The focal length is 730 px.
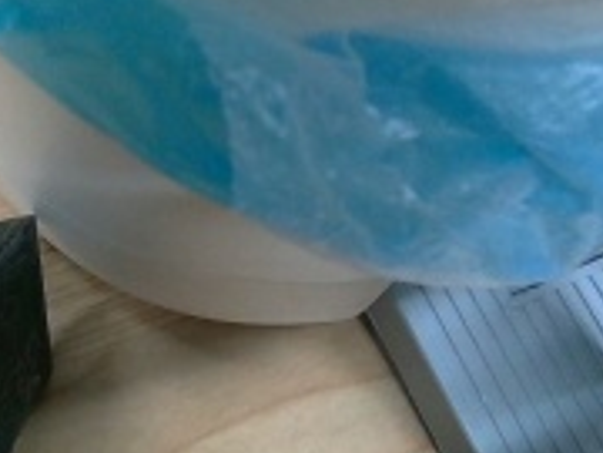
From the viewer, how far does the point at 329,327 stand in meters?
0.113

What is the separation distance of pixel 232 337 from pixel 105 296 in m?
0.020

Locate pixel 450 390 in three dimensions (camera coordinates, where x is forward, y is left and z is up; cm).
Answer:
(10.3, -2.1, -2.3)

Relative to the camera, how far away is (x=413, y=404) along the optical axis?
11.0 centimetres

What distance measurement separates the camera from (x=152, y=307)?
0.358ft

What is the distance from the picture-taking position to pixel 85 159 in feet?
0.285

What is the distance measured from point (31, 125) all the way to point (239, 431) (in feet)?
0.164

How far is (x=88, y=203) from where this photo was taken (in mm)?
85

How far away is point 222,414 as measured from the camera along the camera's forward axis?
10.3 cm

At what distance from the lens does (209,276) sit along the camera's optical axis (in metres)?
0.097

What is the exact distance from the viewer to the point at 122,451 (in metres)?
0.097

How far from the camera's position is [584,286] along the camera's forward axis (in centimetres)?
10.9

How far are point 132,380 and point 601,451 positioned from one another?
67 millimetres

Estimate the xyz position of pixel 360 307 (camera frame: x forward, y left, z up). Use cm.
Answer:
(11.0, -0.9, -1.2)

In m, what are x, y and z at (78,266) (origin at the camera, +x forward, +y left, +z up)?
(0.109, 0.034, -0.006)
